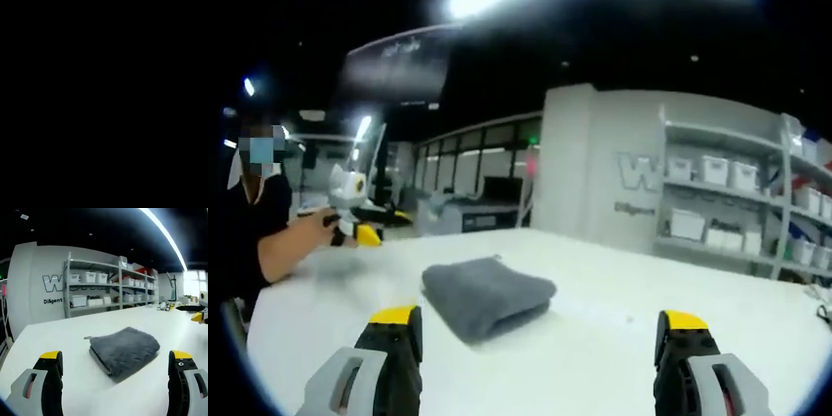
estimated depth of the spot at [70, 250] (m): 2.29
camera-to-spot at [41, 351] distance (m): 0.29
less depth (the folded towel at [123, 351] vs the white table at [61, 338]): folded towel
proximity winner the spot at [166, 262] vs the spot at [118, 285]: spot at [118, 285]
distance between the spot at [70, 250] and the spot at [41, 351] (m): 3.01
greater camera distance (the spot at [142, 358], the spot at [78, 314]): spot at [78, 314]
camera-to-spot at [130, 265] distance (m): 2.82
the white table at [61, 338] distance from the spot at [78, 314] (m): 2.37
